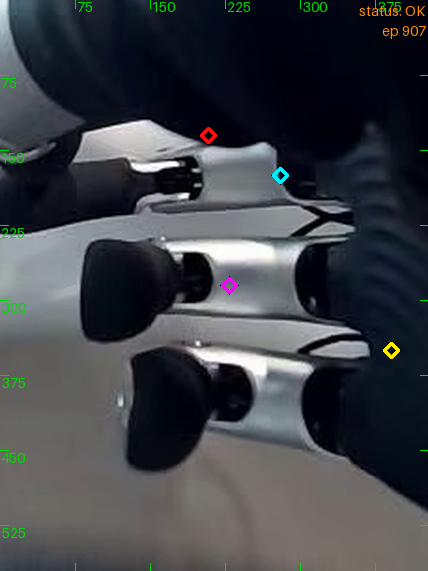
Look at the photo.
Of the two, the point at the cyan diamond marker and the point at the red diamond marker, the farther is the point at the cyan diamond marker.
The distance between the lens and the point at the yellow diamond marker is 10.1 centimeters.
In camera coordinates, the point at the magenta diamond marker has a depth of 15.5 centimeters.
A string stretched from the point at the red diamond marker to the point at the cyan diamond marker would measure 6.4 centimeters.
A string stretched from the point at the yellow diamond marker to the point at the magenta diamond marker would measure 5.9 centimeters.
